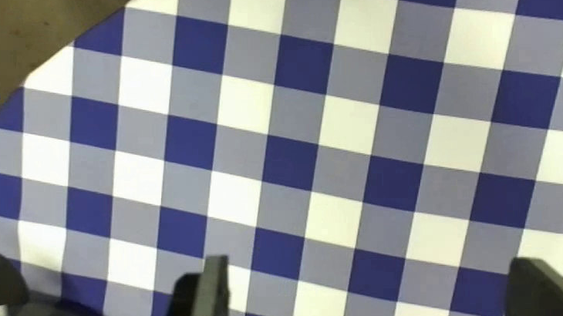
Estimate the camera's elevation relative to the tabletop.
Roughly 470 millimetres
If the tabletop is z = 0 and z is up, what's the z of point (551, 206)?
Roughly 0 millimetres
